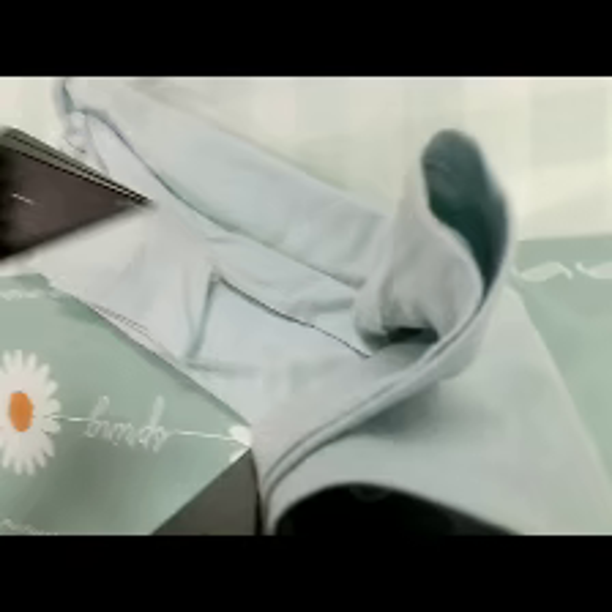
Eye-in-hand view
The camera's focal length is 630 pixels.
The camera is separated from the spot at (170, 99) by 50.8 cm.
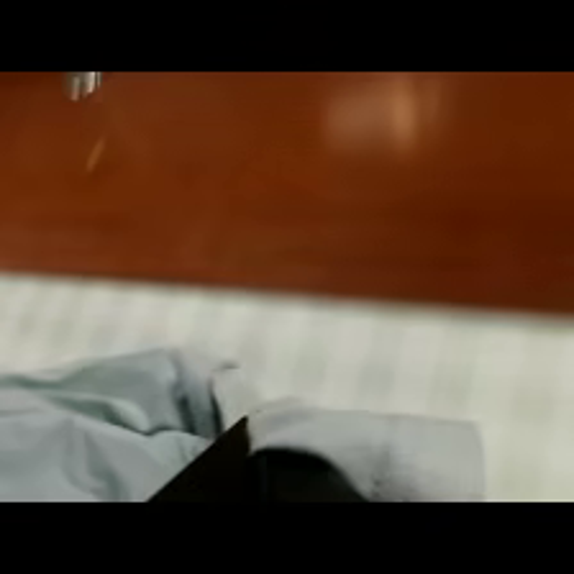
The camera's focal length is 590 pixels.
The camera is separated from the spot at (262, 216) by 68.5 cm.
